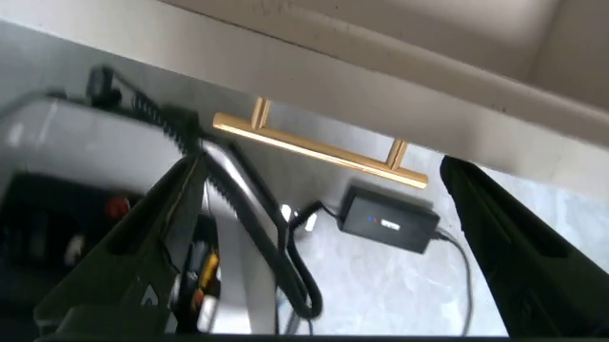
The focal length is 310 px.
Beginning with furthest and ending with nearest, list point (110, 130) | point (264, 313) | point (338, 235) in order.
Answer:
point (338, 235), point (264, 313), point (110, 130)

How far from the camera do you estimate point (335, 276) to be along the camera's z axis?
2.629 ft

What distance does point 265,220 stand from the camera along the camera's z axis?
46.3cm

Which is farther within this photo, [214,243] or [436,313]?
[436,313]

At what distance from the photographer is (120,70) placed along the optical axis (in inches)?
23.44

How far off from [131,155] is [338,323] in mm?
712

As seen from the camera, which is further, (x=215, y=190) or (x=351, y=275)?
(x=351, y=275)

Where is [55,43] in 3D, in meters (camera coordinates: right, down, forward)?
(-0.467, -0.240, 0.585)

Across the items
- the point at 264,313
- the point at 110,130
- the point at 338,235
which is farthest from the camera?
the point at 338,235

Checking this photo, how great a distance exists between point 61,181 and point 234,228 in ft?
0.795

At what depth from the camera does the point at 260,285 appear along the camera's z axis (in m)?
0.498

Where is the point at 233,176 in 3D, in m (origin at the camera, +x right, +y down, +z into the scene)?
(-0.095, 0.008, 0.426)

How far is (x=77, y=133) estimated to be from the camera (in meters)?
0.405

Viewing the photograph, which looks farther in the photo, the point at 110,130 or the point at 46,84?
the point at 46,84

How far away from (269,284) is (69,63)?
1.839 feet

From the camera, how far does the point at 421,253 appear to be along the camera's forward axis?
2.472 feet

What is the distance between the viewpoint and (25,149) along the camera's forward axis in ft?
1.341

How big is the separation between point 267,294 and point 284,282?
0.043 metres

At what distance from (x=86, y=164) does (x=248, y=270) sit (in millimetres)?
271

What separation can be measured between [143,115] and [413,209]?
0.578 meters

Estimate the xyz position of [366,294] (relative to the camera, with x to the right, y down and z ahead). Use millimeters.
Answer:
(168, 327, 822)

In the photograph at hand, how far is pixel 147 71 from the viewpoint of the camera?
60.1 cm

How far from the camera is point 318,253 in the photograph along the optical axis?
77.4 cm
